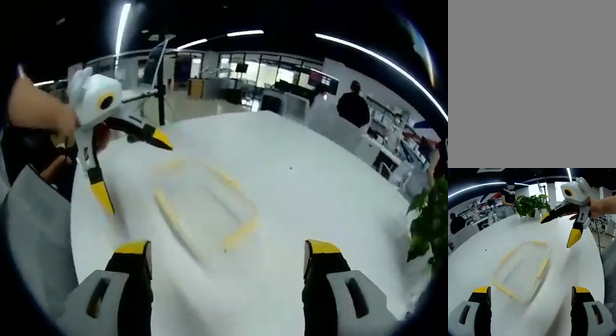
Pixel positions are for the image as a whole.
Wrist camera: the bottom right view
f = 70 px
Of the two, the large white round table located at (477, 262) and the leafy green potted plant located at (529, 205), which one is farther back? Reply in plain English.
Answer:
Between the large white round table located at (477, 262) and the leafy green potted plant located at (529, 205), the more distant from the lens is the leafy green potted plant.
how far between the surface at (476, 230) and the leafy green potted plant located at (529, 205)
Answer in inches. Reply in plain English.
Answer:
The leafy green potted plant located at (529, 205) lies at a distance from the surface at (476, 230) of about 104.8 inches.
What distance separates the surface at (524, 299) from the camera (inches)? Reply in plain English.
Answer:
Measured from the camera, the surface at (524, 299) is 6.7 inches away.
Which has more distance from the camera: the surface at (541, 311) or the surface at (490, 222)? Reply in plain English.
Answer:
Given the surface at (490, 222) and the surface at (541, 311), the farther one from the lens is the surface at (490, 222).
